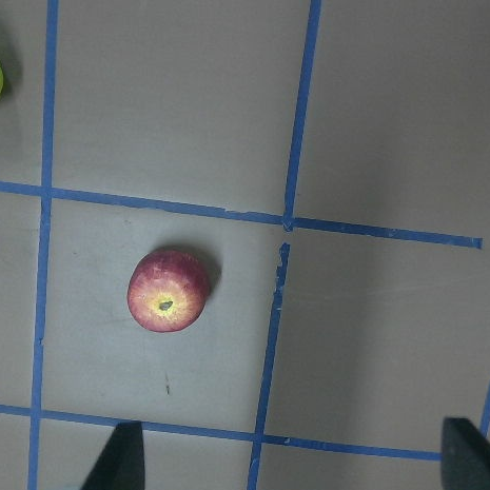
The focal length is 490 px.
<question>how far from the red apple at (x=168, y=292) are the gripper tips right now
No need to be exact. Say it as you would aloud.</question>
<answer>twenty-nine centimetres</answer>
